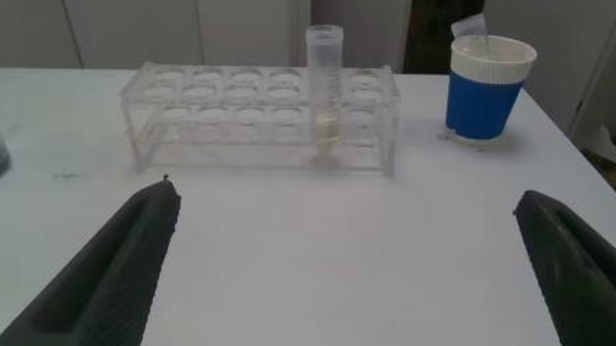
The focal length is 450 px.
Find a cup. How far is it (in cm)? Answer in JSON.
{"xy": [492, 59], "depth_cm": 43.6}
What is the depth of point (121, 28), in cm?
132.4
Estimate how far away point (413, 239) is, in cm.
34.8
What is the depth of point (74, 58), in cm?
139.6
